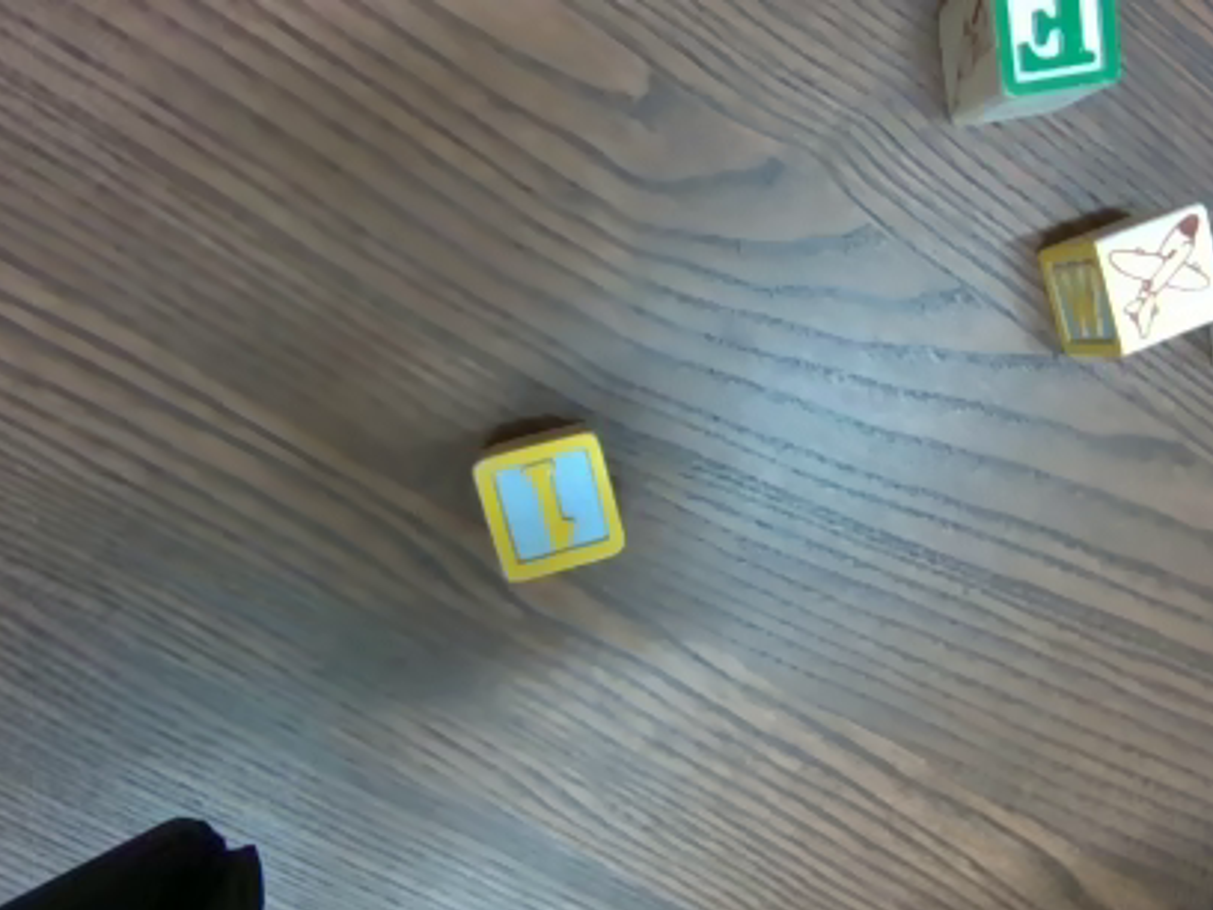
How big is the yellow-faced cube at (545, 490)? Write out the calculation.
Actual size: about 3.1 cm
Endpoints: (531, 439), (567, 565)
Size in the image = sqrt((567 - 531)^2 + (565 - 439)^2) = 131 px
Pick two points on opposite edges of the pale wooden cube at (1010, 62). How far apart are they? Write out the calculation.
Actual size: about 4.1 cm
Endpoints: (943, 62), (1119, 62)
Size in the image = 1119 - 943 = 176 px
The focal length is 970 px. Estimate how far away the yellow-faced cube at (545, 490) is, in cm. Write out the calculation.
Depth = focal length * actual size / size in the image = 970 * 3.1 / 131 = 23.0 cm
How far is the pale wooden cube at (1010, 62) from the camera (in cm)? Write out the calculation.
Depth = focal length * actual size / size in the image = 970 * 4.1 / 176 = 22.6 cm
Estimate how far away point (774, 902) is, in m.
0.29
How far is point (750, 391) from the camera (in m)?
0.26
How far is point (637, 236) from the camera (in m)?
0.25
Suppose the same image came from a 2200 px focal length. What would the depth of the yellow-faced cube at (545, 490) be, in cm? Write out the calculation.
Depth = focal length * actual size / size in the image = 2200 * 3.1 / 131 = 52.1 cm
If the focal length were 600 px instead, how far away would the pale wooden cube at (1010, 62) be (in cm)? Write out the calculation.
Depth = focal length * actual size / size in the image = 600 * 4.1 / 176 = 14.0 cm
